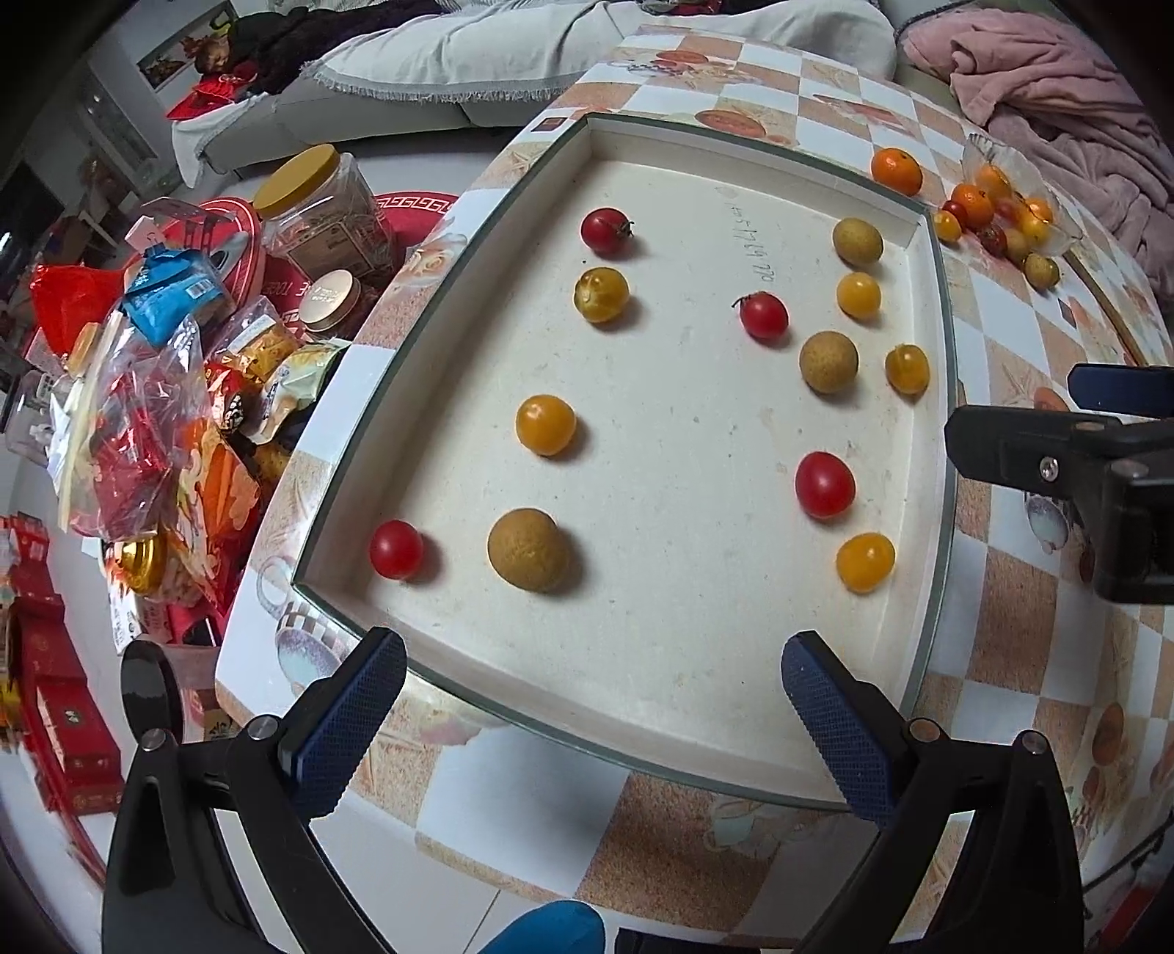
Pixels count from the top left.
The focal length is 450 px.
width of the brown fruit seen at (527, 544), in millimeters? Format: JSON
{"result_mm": 24}
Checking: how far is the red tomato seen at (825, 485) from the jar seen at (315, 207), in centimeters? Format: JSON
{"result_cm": 49}
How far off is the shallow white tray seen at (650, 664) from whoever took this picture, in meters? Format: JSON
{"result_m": 0.15}
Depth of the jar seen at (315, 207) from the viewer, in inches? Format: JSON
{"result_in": 13}
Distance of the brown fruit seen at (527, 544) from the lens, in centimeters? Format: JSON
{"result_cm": 14}
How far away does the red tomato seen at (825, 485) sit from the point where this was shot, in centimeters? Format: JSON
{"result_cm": 14}
